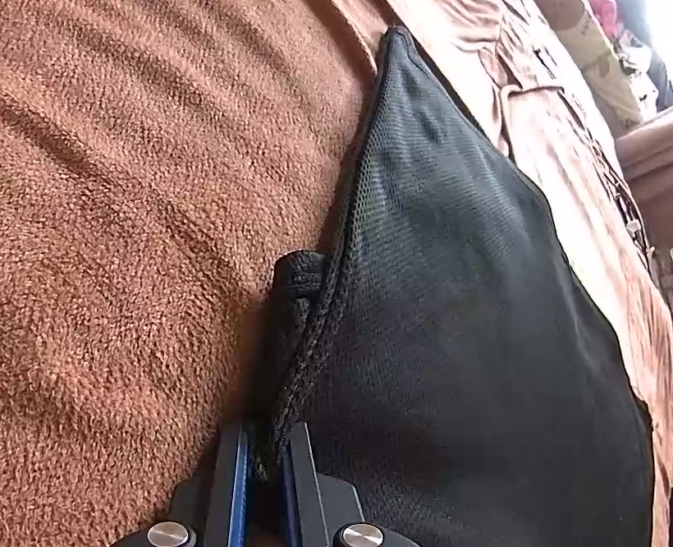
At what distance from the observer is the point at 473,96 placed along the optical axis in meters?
0.394

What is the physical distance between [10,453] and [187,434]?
41 millimetres

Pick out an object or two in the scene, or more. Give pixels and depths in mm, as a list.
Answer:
- garment (460,327): 196 mm

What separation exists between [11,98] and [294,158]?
0.093 meters

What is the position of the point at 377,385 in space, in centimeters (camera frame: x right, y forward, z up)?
(1.3, 14.8, -3.3)

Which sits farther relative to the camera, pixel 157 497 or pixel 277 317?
pixel 277 317

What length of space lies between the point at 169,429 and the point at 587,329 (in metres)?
0.323

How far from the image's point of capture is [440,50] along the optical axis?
383mm

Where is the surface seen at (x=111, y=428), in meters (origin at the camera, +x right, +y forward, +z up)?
(-0.044, 0.089, -0.031)

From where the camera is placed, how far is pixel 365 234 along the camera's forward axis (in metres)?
0.169

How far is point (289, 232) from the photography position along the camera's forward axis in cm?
14.7

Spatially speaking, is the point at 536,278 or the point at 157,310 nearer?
the point at 157,310

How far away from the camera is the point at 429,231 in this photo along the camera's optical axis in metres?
0.203

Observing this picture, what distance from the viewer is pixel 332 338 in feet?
0.451

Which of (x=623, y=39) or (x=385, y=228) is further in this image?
(x=623, y=39)

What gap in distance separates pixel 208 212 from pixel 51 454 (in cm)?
7.2

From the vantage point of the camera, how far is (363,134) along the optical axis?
20.0 cm

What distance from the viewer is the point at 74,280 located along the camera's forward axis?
0.093 meters
